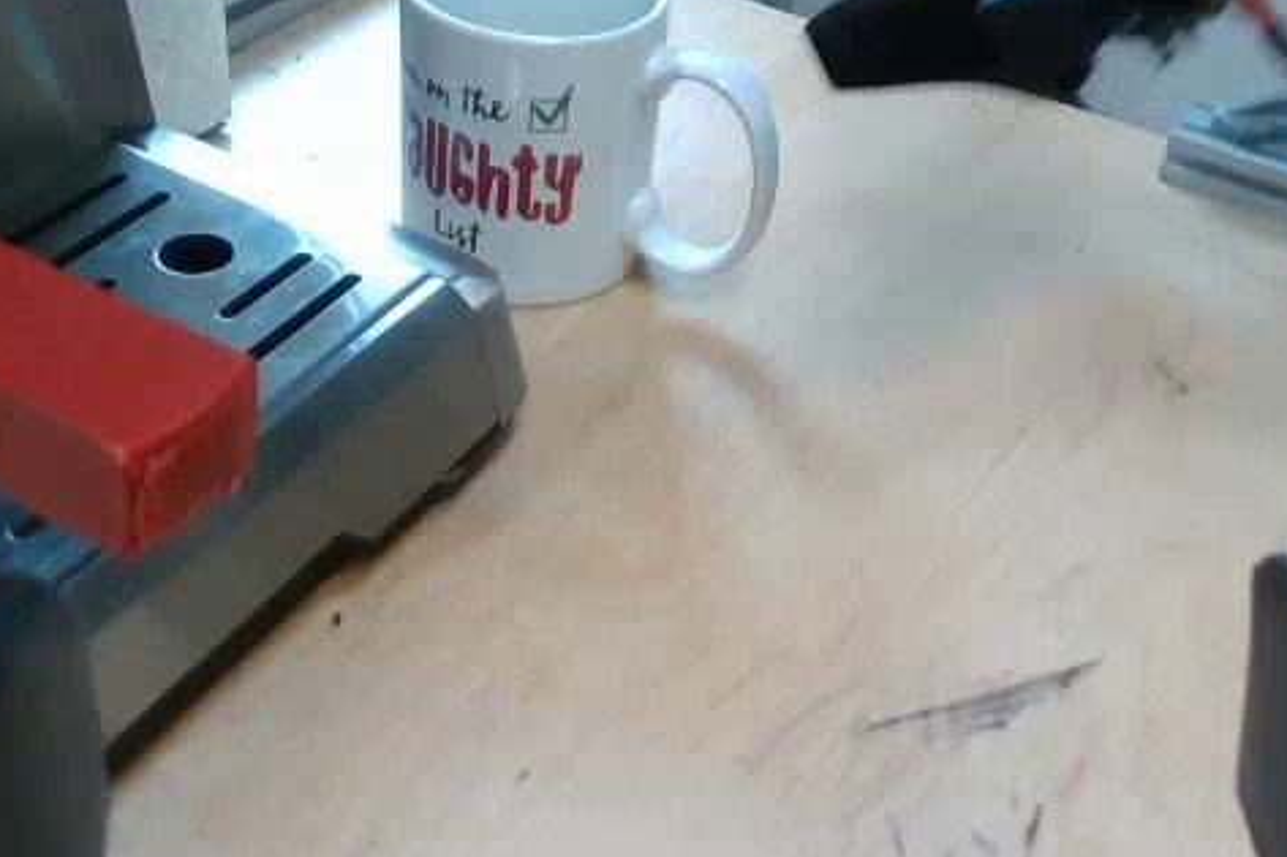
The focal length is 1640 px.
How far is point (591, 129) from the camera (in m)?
0.483
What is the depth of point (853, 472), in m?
0.470
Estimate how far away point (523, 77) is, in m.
0.468
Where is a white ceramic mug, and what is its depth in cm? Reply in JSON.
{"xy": [542, 69], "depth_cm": 46.7}
